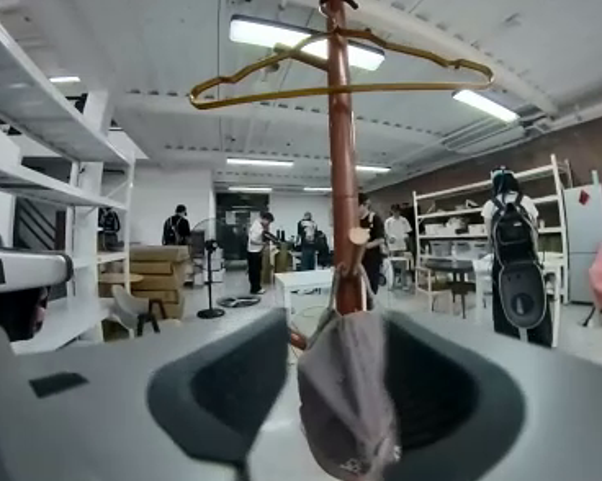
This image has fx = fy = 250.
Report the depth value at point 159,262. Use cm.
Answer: 311.8cm.
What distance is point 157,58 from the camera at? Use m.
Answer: 1.962m.
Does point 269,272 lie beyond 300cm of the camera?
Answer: Yes.
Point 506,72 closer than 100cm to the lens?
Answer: No.
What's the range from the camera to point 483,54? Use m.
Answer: 1.596m.
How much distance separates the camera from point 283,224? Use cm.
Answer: 572.9cm.
